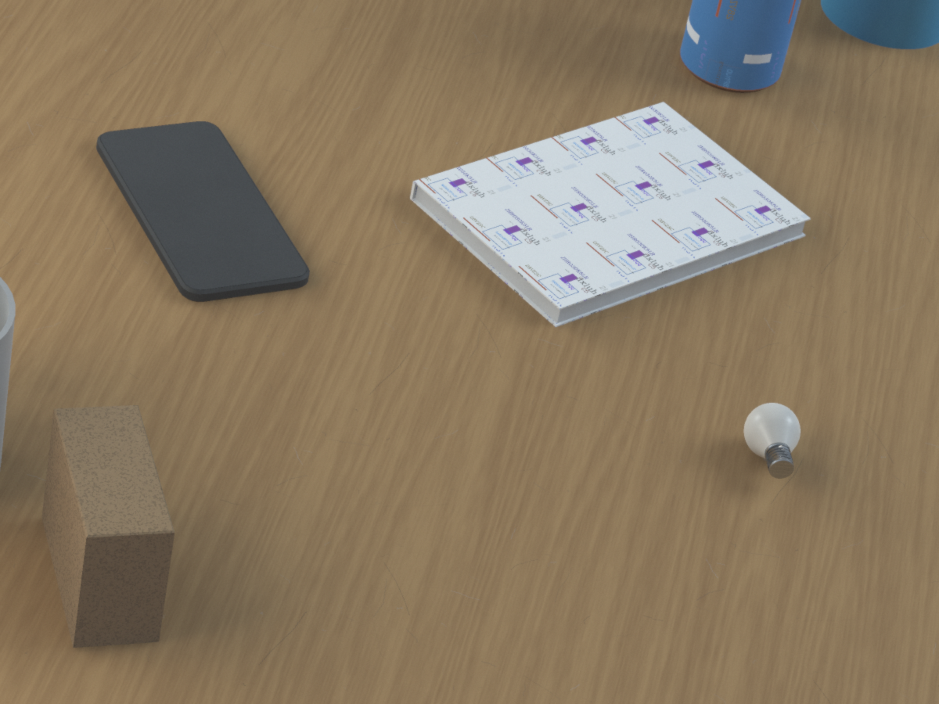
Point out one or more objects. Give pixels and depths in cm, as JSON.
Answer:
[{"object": "phone", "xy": [202, 211], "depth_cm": 171.5}]

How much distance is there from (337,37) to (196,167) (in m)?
0.191

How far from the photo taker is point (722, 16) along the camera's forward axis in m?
1.893

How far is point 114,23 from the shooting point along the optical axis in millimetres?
1869

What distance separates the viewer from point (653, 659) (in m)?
1.497

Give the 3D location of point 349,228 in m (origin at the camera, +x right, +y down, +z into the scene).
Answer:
(-0.069, -0.070, 1.740)

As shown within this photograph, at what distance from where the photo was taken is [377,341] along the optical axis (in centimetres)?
166.2

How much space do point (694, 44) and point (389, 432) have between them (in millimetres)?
436

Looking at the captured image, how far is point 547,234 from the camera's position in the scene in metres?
1.745

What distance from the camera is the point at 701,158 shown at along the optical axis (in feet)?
6.019

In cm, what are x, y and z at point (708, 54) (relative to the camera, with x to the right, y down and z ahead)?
(15.0, -18.7, 191.2)

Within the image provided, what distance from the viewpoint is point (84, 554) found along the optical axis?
140.0 centimetres

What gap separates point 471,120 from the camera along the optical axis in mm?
1850

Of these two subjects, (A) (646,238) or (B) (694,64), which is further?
(B) (694,64)

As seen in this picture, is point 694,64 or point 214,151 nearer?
point 214,151

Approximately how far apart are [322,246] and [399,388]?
0.422ft

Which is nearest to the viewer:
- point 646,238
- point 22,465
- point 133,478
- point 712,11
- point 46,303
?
point 133,478

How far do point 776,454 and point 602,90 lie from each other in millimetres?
374
